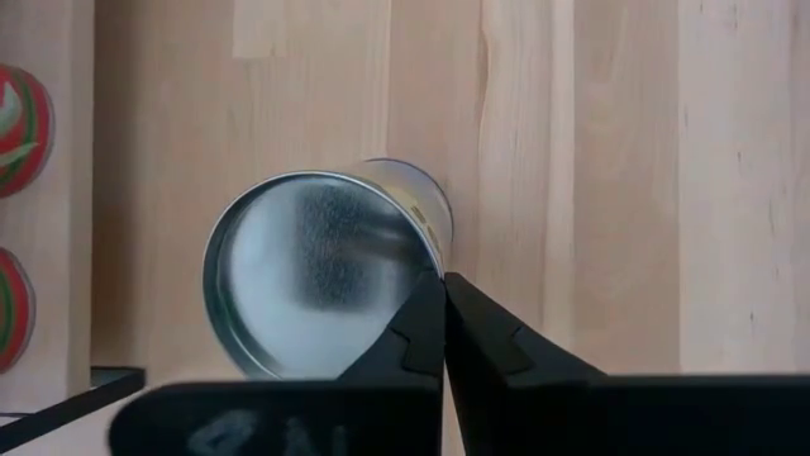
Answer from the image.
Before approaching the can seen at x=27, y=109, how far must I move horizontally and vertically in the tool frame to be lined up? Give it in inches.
7.3 left / 1.6 up

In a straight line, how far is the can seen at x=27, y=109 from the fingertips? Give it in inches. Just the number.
8.4

